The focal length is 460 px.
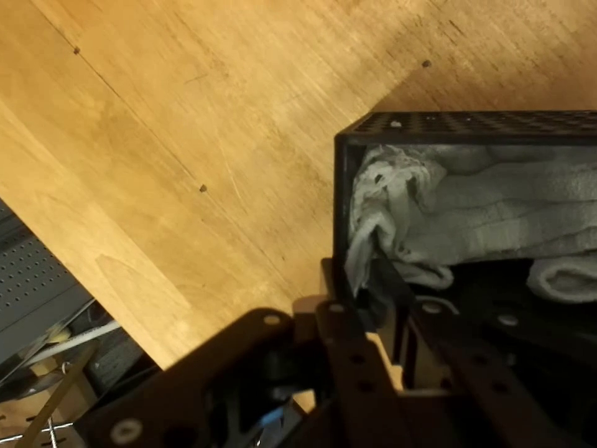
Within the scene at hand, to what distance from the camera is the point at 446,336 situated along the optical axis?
0.110m

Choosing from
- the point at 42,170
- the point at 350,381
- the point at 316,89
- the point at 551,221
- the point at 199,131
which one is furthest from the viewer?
the point at 42,170

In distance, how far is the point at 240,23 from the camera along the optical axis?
29.3 centimetres

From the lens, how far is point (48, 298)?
104.3 cm

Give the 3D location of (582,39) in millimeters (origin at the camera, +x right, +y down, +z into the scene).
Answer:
(152, -99, 255)

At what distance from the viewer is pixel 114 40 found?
316 millimetres

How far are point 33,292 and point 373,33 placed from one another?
3.371 ft

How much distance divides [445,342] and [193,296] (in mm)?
285

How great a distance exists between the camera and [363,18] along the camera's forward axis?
0.275 meters

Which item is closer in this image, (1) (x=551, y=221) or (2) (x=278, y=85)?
(1) (x=551, y=221)

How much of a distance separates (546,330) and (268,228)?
229 millimetres

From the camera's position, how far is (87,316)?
1506mm

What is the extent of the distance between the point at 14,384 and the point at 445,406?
197.8cm

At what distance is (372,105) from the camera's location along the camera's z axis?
28.9 centimetres

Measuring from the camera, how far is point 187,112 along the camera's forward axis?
319 mm

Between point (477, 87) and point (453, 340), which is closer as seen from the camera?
point (453, 340)

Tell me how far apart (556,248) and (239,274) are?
0.218m

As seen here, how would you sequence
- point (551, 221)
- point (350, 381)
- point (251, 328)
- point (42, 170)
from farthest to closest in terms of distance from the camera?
1. point (42, 170)
2. point (551, 221)
3. point (251, 328)
4. point (350, 381)

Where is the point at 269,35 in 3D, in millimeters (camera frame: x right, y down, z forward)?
(-19, -120, 291)

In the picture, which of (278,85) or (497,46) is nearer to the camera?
(497,46)

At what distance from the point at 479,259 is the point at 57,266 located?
1.133 metres

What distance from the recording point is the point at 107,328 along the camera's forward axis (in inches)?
59.23

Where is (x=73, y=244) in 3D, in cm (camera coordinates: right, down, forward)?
(-19.0, 1.8, 37.6)
